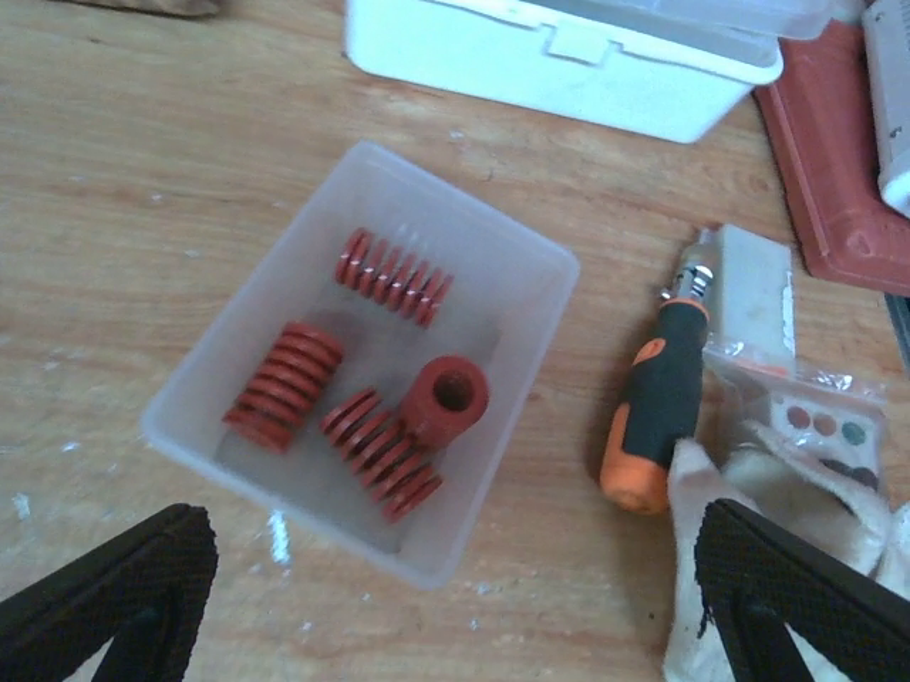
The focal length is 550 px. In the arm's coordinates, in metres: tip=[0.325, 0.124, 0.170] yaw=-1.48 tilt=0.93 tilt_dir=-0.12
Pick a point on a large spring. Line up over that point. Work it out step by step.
Large spring: pixel (285, 387)
Going straight down, the gripper lands at: (385, 556)
Offset right in the picture ~ -0.038 m
Offset up in the picture ~ 0.066 m
Picture right, in the arm's axes = (cos(yaw), sin(yaw)) = (cos(-1.48), sin(-1.48)) = (0.091, -0.996)
Picture up, in the arm's axes = (-sin(yaw), cos(yaw)) = (0.996, 0.091)
Move = offset right * picture right + offset up * picture up = -0.038 * (0.091, -0.996) + 0.066 * (0.996, 0.091) = (0.062, 0.044) m
Target = tip + move = (0.325, 0.124) + (0.062, 0.044) = (0.387, 0.168) m
Distance to move = sqrt(0.062**2 + 0.044**2) = 0.076 m
Already lined up (within 0.02 m)? 0.076 >= 0.02, so no
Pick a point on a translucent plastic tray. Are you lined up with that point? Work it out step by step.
Translucent plastic tray: pixel (529, 263)
Going straight down, the gripper lands at: (385, 556)
Offset right in the picture ~ 0.059 m
Offset up in the picture ~ 0.123 m
Picture right, in the arm's axes = (cos(yaw), sin(yaw)) = (cos(-1.48), sin(-1.48)) = (0.091, -0.996)
Picture up, in the arm's axes = (-sin(yaw), cos(yaw)) = (0.996, 0.091)
Move = offset right * picture right + offset up * picture up = 0.059 * (0.091, -0.996) + 0.123 * (0.996, 0.091) = (0.128, -0.048) m
Target = tip + move = (0.325, 0.124) + (0.128, -0.048) = (0.453, 0.076) m
Distance to move = sqrt(0.128**2 + (-0.048)**2) = 0.137 m
Lined up (within 0.02 m)? 0.137 >= 0.02, so no
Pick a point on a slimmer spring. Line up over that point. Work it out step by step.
Slimmer spring: pixel (394, 277)
Going straight down, the gripper lands at: (385, 556)
Offset right in the picture ~ 0.004 m
Offset up in the picture ~ 0.124 m
Picture right, in the arm's axes = (cos(yaw), sin(yaw)) = (cos(-1.48), sin(-1.48)) = (0.091, -0.996)
Picture up, in the arm's axes = (-sin(yaw), cos(yaw)) = (0.996, 0.091)
Move = offset right * picture right + offset up * picture up = 0.004 * (0.091, -0.996) + 0.124 * (0.996, 0.091) = (0.124, 0.007) m
Target = tip + move = (0.325, 0.124) + (0.124, 0.007) = (0.449, 0.131) m
Distance to move = sqrt(0.124**2 + 0.007**2) = 0.124 m
Already lined up (within 0.02 m)? 0.124 >= 0.02, so no
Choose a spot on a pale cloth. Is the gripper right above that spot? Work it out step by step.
Pale cloth: pixel (812, 520)
Going straight down, the gripper lands at: (385, 556)
Offset right in the picture ~ 0.169 m
Offset up in the picture ~ 0.016 m
Picture right, in the arm's axes = (cos(yaw), sin(yaw)) = (cos(-1.48), sin(-1.48)) = (0.091, -0.996)
Picture up, in the arm's axes = (-sin(yaw), cos(yaw)) = (0.996, 0.091)
Move = offset right * picture right + offset up * picture up = 0.169 * (0.091, -0.996) + 0.016 * (0.996, 0.091) = (0.031, -0.167) m
Target = tip + move = (0.325, 0.124) + (0.031, -0.167) = (0.356, -0.043) m
Distance to move = sqrt(0.031**2 + (-0.167)**2) = 0.170 m
Lined up (within 0.02 m)? 0.170 >= 0.02, so no
